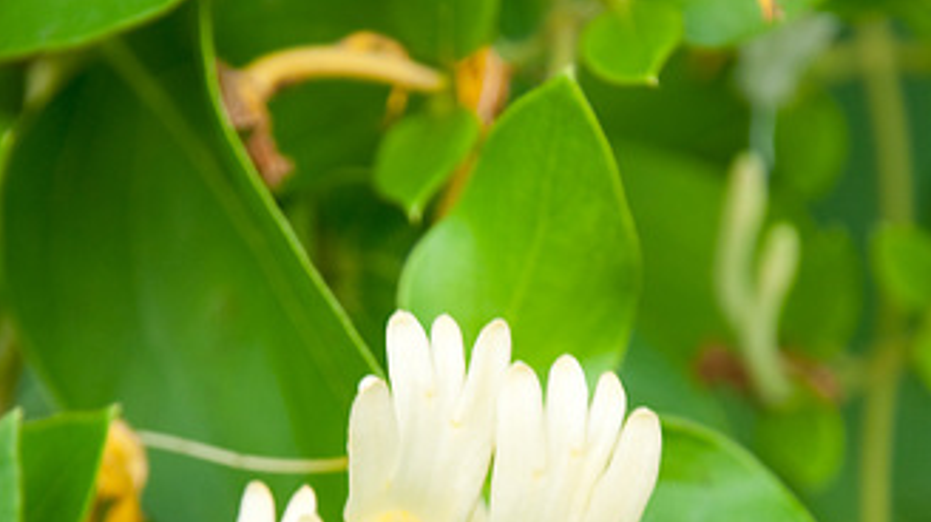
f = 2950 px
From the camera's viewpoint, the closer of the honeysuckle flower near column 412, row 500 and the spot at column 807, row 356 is the honeysuckle flower near column 412, row 500.
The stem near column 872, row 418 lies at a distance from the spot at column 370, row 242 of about 69 millimeters.
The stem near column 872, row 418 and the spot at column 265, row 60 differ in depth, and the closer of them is the spot at column 265, row 60.
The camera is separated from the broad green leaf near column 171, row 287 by 265 millimeters.
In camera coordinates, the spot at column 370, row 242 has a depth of 275 millimeters.
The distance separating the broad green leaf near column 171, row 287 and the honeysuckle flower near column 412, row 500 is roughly 56 millimeters.
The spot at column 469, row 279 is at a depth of 239 millimeters.
